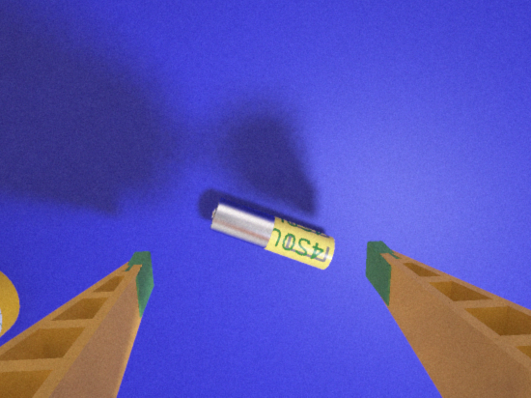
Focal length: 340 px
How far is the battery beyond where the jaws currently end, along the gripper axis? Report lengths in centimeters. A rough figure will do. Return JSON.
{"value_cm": 3}

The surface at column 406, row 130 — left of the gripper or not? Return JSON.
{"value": false}

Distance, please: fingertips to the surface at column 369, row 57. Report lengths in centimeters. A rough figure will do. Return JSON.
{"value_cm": 12}

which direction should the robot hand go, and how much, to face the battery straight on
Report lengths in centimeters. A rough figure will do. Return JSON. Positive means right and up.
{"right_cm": 1, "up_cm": 0}

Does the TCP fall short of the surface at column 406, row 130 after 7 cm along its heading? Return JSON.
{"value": false}

